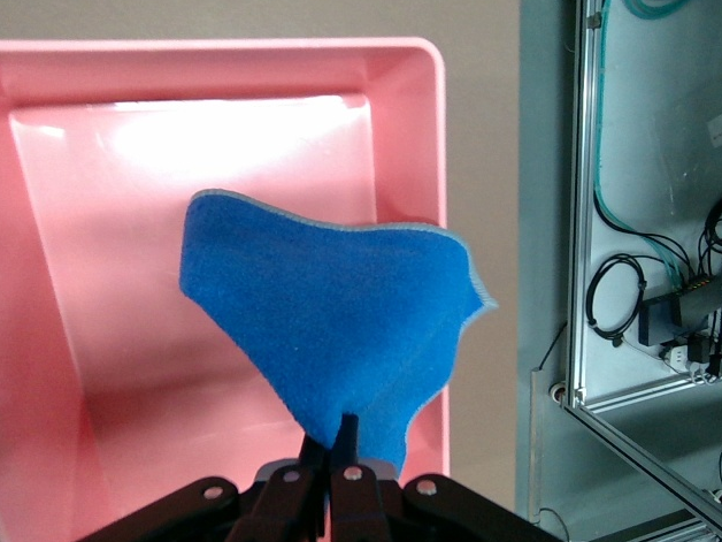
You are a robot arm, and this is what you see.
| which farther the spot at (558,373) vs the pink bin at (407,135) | spot at (558,373) |
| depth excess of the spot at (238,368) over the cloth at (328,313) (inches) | 6.3 |
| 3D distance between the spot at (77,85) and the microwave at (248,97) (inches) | Not in view. |
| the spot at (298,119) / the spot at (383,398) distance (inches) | 8.1 |
